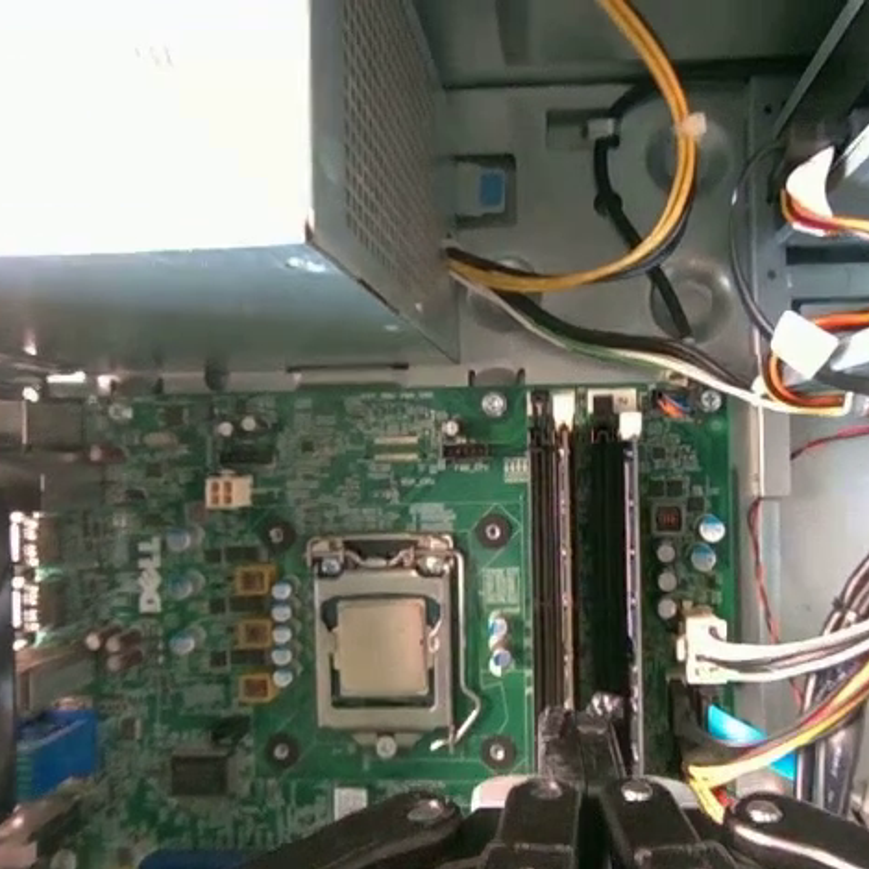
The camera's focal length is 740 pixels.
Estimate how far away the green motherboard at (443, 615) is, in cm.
24.9
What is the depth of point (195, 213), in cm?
11.1
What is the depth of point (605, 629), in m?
0.241
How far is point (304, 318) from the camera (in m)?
0.172
